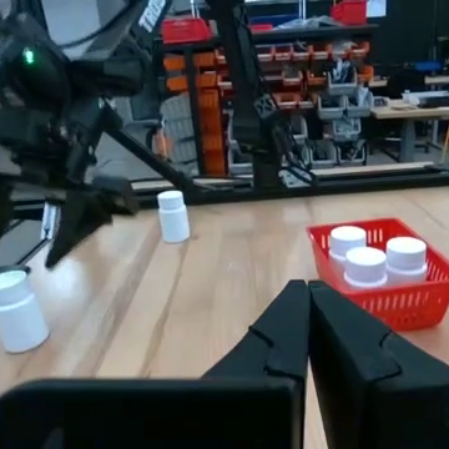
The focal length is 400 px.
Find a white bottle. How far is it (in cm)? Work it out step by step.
Position in the image: (172, 213)
Opposite edges: (170, 190), (177, 242)
Size in the image = sqrt((177 - 170)^2 + (242 - 190)^2) = 52 px
Real size: about 7.8 cm
Depth = focal length * real size / size in the image = 400 * 7.8 / 52 = 60.0 cm
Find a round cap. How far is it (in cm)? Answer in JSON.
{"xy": [6, 287], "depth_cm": 36.6}
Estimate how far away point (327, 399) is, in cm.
8.2
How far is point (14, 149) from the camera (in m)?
0.366
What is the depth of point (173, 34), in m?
2.359
